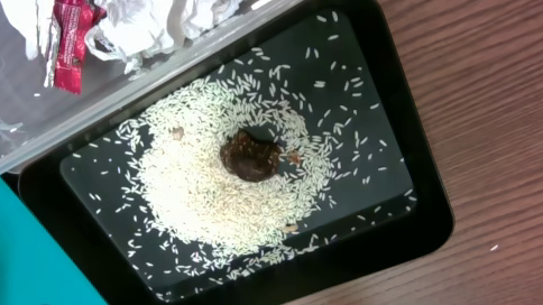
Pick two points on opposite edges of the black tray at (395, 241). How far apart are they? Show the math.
Physical size ≈ 27.9 cm
Edge pixels: (54, 237), (415, 109)
Size in pixels = √((415 − 54)² + (237 − 109)²) = 383 px
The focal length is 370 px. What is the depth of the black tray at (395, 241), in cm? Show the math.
Distance from the camera = focal length × physical size ÷ size in pixels = 370 × 27.9 ÷ 383 = 27.0 cm
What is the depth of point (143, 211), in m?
0.31
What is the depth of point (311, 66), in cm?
24.5
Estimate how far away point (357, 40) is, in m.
0.23
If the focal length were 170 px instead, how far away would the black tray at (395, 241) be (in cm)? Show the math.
Distance from the camera = focal length × physical size ÷ size in pixels = 170 × 27.9 ÷ 383 = 12.4 cm
